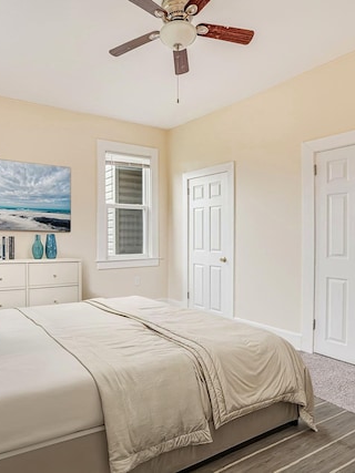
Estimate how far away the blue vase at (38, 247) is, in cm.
419.5
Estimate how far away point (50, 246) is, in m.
4.27
